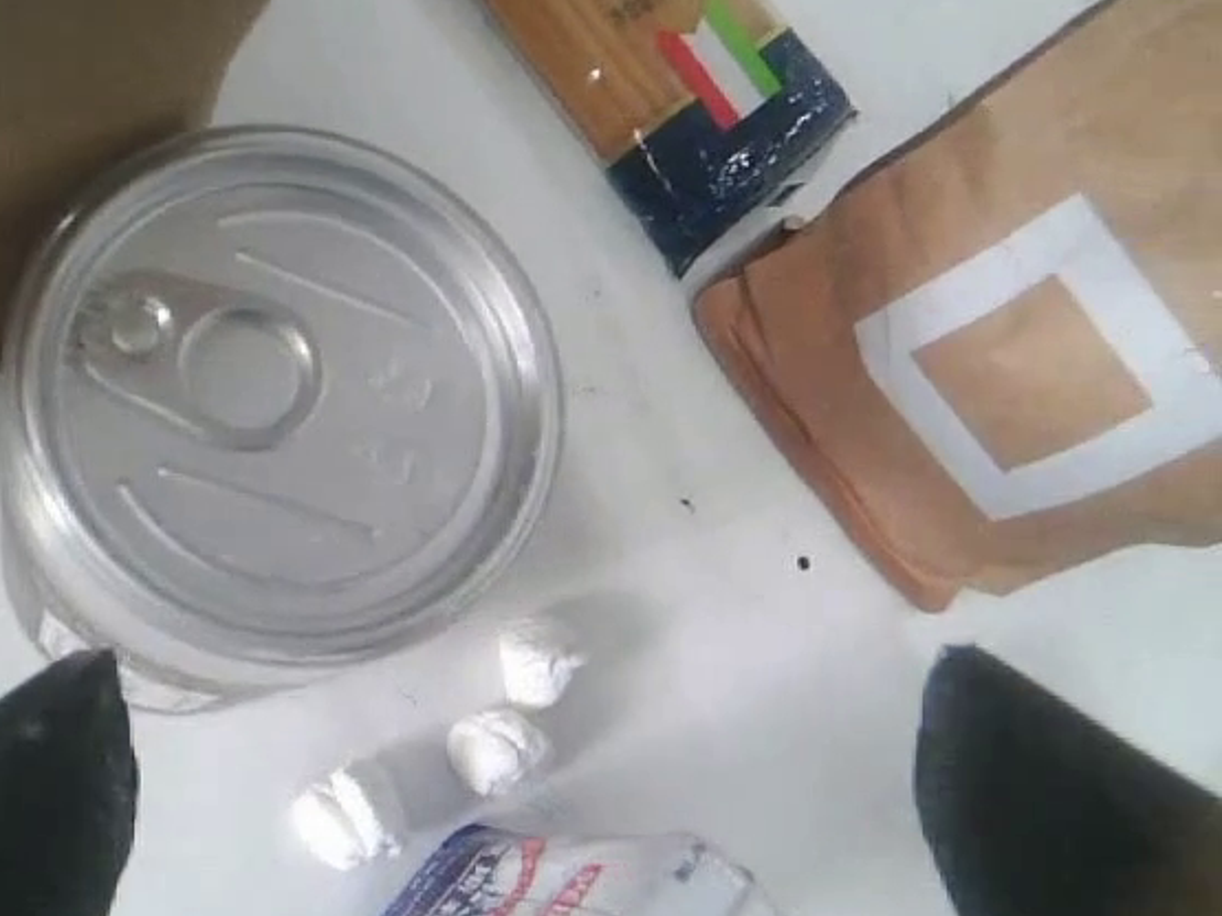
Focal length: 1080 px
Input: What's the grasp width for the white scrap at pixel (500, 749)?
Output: ~2.1 centimeters.
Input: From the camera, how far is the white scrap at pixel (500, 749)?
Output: ~25.5 centimeters.
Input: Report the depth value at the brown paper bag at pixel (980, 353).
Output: ~26.4 centimeters.
